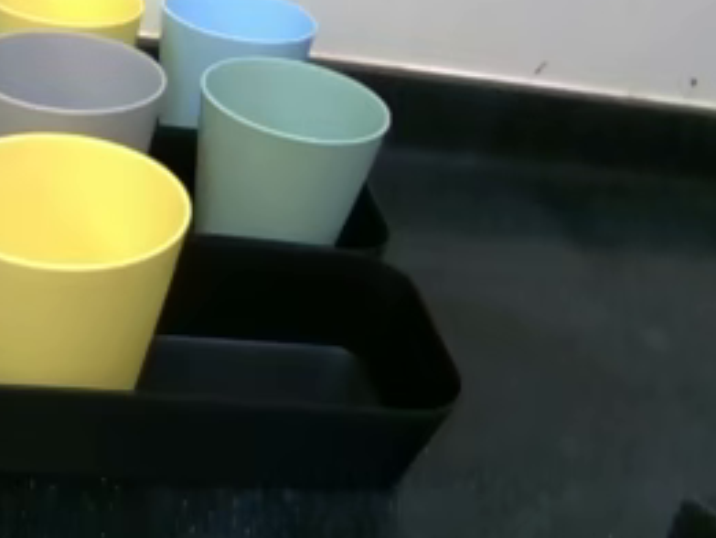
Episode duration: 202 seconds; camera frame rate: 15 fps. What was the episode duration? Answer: 202 seconds
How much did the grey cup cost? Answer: The photo doesn't show what the grey cup cost, so I can't tell.
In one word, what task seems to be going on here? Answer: Organizing
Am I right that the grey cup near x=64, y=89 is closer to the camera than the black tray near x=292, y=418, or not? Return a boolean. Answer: false
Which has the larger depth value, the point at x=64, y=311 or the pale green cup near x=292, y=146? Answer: pale green cup near x=292, y=146
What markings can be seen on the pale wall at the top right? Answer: A couple of small dark marks
